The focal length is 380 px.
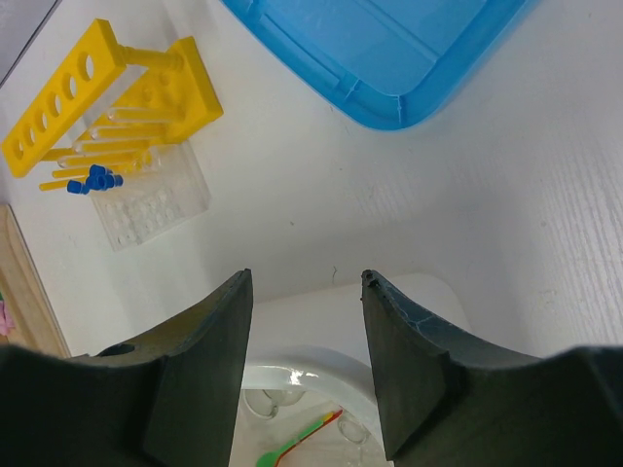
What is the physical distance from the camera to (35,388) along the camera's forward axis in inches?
1.43

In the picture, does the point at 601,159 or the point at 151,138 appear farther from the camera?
the point at 151,138

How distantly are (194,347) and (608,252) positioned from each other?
255 mm

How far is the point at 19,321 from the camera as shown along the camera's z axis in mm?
597

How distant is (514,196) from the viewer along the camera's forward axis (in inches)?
9.74

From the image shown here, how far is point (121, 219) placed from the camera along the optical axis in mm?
467

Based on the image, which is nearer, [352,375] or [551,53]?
[352,375]

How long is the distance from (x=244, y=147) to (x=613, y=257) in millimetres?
290

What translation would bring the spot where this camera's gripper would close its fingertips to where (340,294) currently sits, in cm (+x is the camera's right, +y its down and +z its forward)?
(2.7, 3.5, 18.4)

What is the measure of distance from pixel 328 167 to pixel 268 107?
7.7 cm

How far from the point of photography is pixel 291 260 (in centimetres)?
35.3

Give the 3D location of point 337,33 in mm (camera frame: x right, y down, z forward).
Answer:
(19, -145, 272)

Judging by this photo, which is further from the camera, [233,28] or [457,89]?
[233,28]

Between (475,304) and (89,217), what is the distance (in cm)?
49.0

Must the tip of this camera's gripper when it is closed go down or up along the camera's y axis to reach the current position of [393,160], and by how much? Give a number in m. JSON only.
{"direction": "up", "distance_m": 0.073}

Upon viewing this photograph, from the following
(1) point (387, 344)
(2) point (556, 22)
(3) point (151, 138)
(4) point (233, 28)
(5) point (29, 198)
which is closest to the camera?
(1) point (387, 344)

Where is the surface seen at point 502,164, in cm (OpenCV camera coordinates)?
(12.5, -4.6, 24.7)

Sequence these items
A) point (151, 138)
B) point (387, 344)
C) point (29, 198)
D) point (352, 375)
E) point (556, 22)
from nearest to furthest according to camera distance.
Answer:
point (387, 344), point (352, 375), point (556, 22), point (151, 138), point (29, 198)

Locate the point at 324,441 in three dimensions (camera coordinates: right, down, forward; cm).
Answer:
(1.3, 21.0, 38.4)

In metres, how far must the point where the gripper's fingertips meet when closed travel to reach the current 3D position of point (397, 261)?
0.166

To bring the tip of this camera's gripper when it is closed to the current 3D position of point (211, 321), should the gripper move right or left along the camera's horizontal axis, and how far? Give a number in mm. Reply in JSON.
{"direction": "left", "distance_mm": 22}

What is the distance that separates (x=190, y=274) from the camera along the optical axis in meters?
0.431

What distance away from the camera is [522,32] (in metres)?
0.225

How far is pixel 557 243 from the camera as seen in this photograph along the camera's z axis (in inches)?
9.49

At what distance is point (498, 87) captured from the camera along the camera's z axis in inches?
9.37

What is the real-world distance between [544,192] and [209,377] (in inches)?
9.32

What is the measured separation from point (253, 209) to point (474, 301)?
8.16 inches
